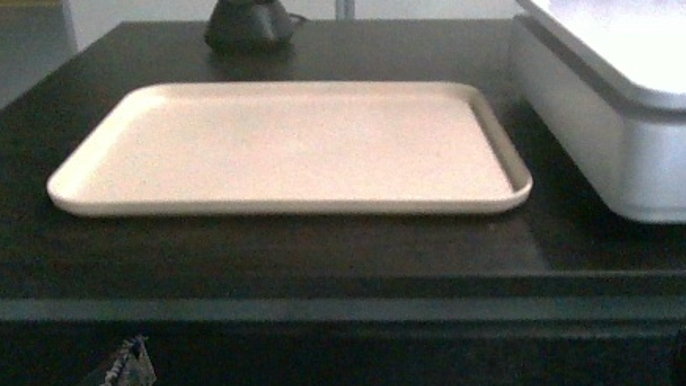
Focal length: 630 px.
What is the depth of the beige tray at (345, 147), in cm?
44.1
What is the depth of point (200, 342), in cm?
33.9
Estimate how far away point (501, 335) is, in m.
0.340
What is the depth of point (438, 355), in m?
0.342
